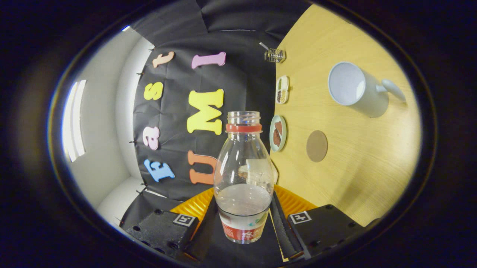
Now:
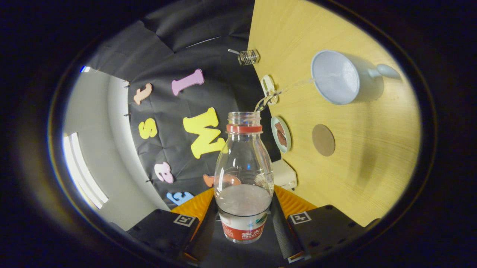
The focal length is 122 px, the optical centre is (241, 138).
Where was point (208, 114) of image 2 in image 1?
[216, 94]
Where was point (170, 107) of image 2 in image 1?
[182, 77]
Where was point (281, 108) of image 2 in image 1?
[287, 109]
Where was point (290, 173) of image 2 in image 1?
[272, 171]
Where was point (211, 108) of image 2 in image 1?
[221, 90]
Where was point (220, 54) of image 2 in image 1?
[249, 45]
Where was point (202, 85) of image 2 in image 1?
[220, 67]
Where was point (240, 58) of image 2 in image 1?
[267, 54]
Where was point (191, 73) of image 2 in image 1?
[215, 53]
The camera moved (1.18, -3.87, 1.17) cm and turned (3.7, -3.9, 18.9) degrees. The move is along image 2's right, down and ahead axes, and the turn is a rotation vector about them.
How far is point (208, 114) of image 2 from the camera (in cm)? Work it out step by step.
Same point in image 1: (216, 94)
Lens distortion: too large to triangulate
Estimated depth ~ 81.1 cm
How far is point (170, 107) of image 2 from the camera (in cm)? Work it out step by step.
Same point in image 1: (182, 77)
Lens distortion: too large to triangulate
Estimated depth ~ 83.1 cm
